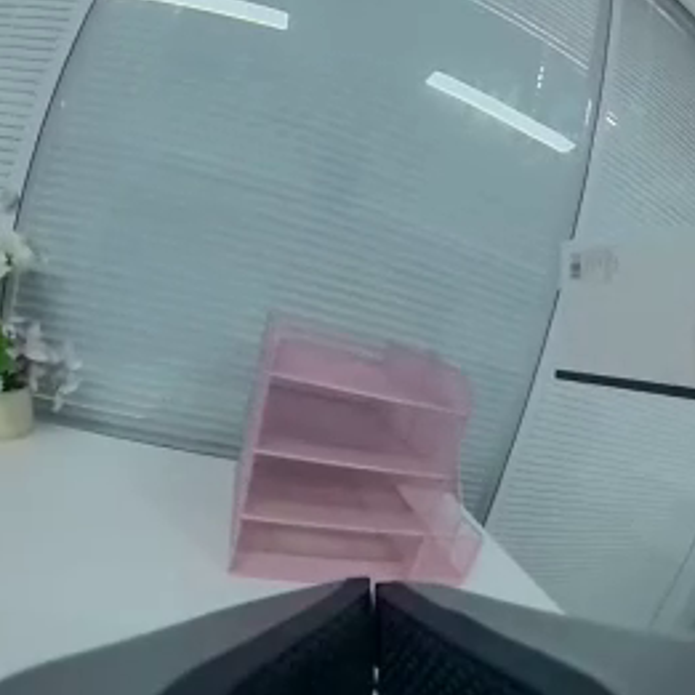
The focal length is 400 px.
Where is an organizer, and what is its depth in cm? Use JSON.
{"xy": [350, 462], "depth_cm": 44.9}
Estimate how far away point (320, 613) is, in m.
0.084
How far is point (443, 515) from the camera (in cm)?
49.3
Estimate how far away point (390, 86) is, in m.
0.685
